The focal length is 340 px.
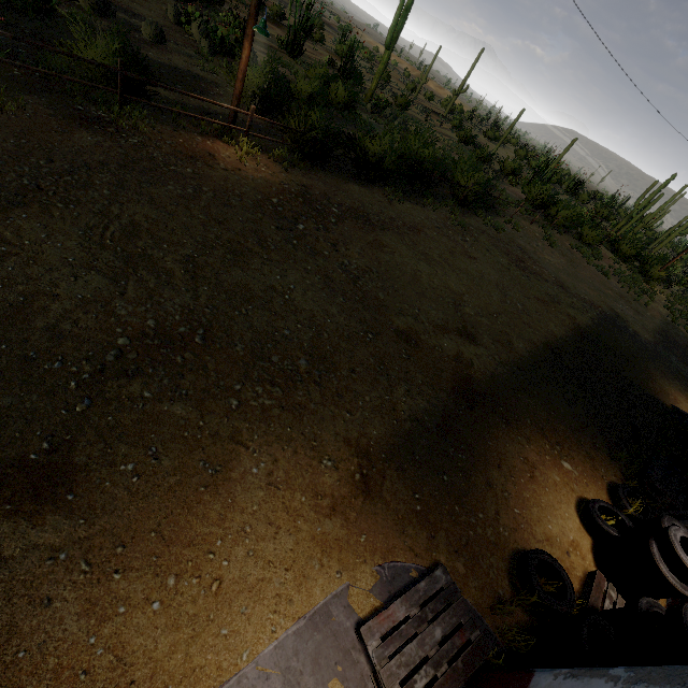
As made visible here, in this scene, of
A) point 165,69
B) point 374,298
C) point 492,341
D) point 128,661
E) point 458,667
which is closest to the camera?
point 128,661

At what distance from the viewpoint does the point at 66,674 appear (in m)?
2.28

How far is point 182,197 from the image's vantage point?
641cm

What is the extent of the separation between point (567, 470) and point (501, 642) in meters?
3.37

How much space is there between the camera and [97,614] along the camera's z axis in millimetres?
2514

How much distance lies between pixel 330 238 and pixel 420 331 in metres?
3.06

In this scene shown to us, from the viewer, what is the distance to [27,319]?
3668mm

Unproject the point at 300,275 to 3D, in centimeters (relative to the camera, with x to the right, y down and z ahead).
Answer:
(-79, -124, 623)

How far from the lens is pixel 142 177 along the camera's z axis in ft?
20.7

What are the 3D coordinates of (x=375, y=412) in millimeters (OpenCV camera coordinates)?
(454, 978, 4930)

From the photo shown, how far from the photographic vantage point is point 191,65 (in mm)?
13234

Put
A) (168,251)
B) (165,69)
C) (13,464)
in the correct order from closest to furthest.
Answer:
1. (13,464)
2. (168,251)
3. (165,69)

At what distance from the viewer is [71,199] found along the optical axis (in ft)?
16.9

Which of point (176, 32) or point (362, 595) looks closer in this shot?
point (362, 595)

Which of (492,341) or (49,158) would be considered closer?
(49,158)

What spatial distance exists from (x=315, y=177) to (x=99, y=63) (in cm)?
533

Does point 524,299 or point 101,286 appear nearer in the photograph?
point 101,286

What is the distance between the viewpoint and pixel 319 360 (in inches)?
199

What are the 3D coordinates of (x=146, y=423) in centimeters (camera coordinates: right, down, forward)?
(-202, 81, 352)

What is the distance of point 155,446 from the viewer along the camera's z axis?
11.2ft

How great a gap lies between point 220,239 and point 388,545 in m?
5.35

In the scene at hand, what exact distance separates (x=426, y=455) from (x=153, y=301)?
420cm

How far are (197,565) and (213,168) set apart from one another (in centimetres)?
785
